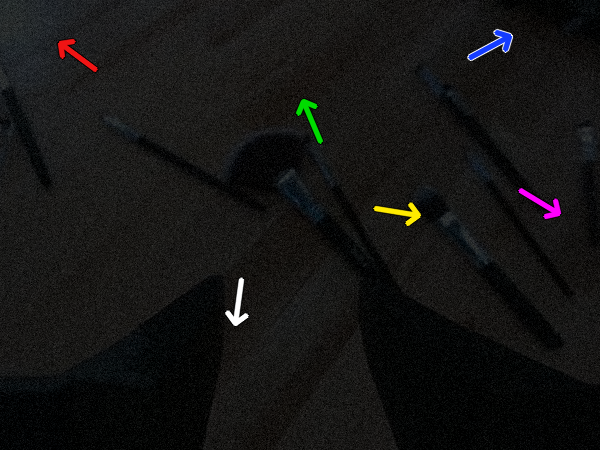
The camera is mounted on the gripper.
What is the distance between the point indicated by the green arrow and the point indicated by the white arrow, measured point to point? Somewhere around 18.9 centimetres.
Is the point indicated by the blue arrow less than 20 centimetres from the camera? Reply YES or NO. NO
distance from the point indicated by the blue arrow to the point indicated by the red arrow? About 42.8 centimetres, straight-line.
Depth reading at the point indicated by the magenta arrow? Around 35.5 centimetres.
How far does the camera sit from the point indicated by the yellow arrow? That's 31.9 centimetres.
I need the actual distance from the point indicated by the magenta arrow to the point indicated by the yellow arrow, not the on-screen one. Approximately 12.9 centimetres.
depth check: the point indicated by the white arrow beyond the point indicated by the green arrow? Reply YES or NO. NO
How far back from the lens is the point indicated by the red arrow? About 29.9 centimetres from the camera.
